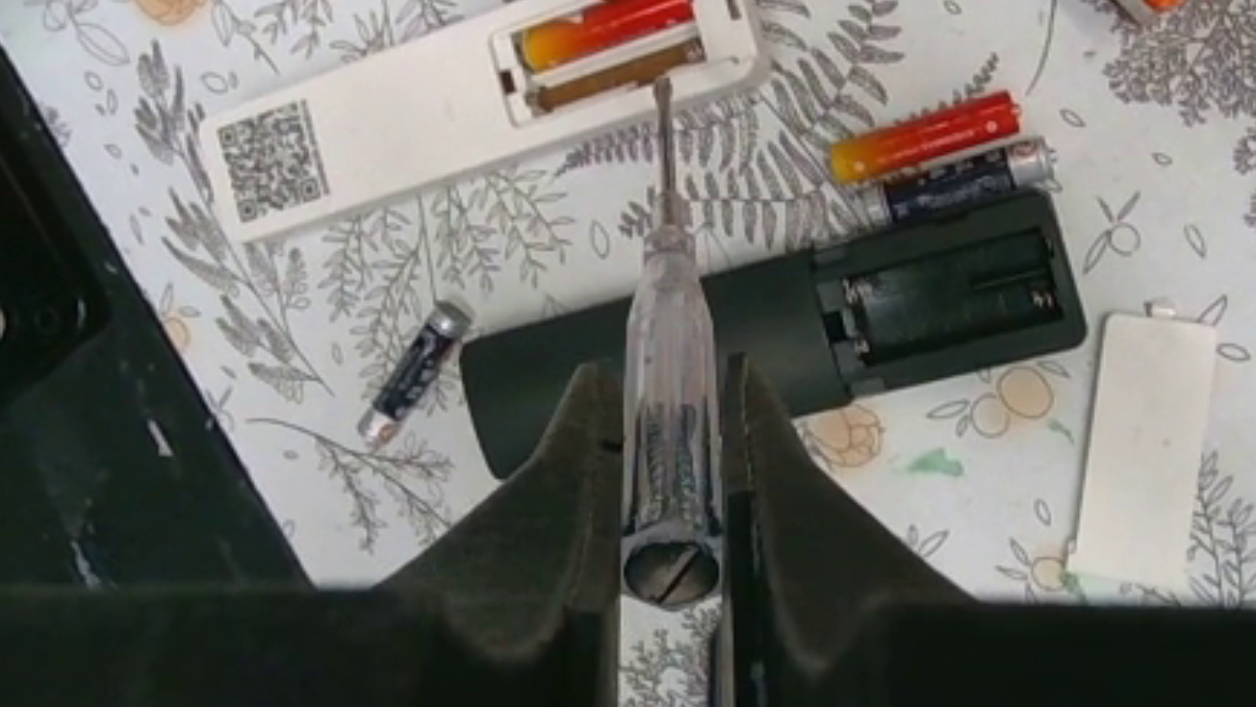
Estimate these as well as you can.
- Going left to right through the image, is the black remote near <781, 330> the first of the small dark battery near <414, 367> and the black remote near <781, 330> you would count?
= no
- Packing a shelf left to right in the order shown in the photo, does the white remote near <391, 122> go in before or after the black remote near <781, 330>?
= before
